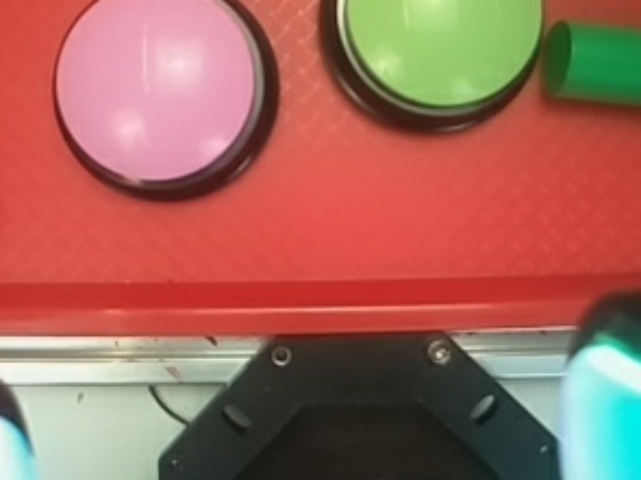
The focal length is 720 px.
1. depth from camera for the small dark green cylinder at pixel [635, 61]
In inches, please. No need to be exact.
Maybe 10 in.
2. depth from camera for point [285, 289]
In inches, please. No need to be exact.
Maybe 11 in.
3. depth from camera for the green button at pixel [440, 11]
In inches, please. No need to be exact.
Maybe 10 in.
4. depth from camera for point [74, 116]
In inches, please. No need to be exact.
Maybe 10 in.
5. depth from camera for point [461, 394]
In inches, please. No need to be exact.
Maybe 11 in.
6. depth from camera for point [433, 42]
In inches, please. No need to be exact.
Maybe 10 in.
